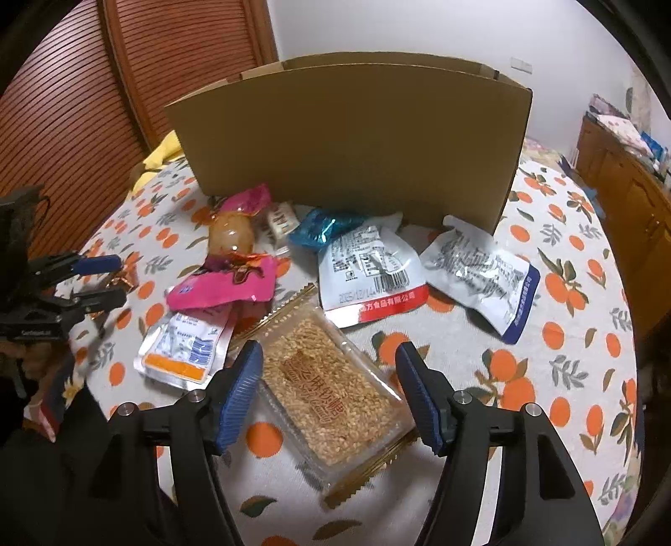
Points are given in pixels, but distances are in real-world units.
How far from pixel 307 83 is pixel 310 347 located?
0.511ft

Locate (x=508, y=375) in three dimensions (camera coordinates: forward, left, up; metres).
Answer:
(0.112, -0.102, -0.055)

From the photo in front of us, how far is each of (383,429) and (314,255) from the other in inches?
4.95

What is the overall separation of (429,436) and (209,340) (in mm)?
128

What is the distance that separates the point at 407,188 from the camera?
169mm

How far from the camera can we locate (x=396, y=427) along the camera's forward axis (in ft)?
0.316

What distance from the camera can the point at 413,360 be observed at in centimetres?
9.7

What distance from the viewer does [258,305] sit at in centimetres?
16.5

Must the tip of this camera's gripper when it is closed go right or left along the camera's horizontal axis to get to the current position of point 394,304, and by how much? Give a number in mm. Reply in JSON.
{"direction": "right", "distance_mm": 38}

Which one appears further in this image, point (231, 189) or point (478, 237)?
point (231, 189)

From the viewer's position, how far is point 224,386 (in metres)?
0.082

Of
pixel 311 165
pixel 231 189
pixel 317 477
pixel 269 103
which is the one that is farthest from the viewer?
pixel 231 189

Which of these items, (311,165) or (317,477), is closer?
(317,477)

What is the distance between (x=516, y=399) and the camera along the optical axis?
103 mm

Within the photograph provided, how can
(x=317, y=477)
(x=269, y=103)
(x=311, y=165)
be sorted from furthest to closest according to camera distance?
1. (x=311, y=165)
2. (x=269, y=103)
3. (x=317, y=477)

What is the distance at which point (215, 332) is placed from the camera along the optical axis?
144 millimetres

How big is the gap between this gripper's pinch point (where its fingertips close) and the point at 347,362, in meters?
0.015

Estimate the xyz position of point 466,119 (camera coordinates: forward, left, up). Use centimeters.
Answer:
(11.0, -7.8, 9.0)

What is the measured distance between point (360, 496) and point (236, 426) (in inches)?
2.74

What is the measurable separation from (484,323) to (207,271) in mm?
180

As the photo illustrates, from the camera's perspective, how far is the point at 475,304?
0.136 m

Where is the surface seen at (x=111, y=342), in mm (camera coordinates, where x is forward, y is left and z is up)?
(158, 187, -55)

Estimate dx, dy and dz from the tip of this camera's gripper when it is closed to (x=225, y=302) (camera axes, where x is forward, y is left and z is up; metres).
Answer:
(0.007, 0.059, 0.023)

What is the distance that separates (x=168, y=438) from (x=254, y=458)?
0.209ft

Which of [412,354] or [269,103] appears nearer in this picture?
[412,354]

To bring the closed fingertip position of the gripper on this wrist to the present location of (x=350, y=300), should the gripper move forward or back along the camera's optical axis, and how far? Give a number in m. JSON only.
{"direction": "forward", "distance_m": 0.019}

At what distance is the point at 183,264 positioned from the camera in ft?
0.662
